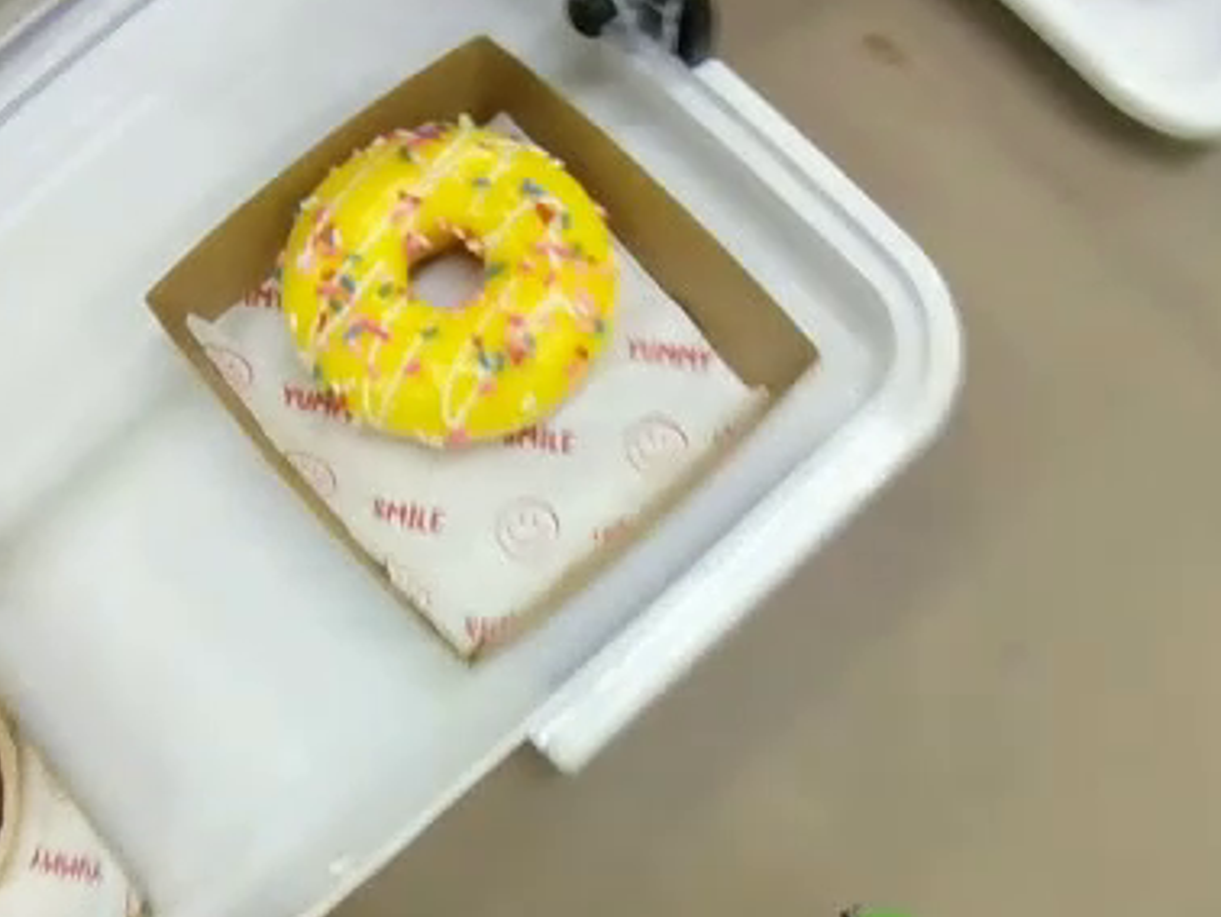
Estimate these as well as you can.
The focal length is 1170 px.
**How wide do my fingers need to spread to hold the yellow donut (cm)?**
9.1

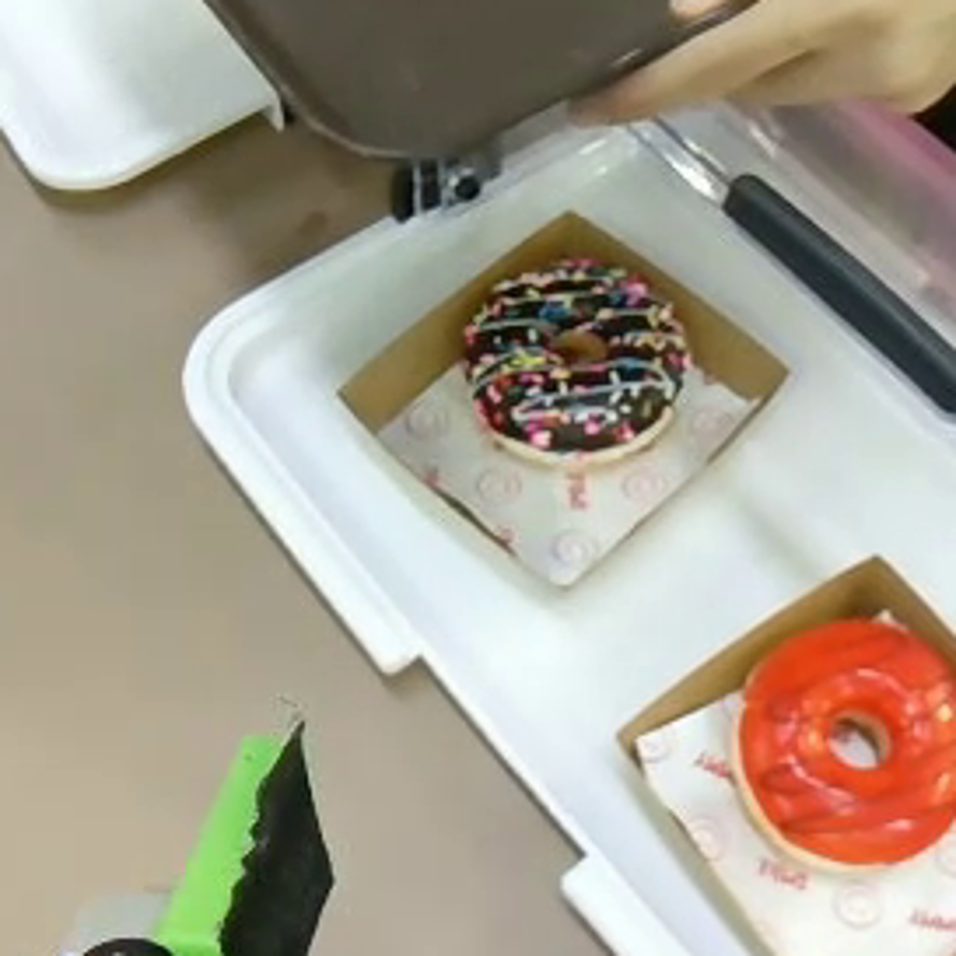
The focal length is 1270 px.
**How wide do my fingers need to spread to hold the dark sprinkled donut at 576,351 (cm)?**
9.1

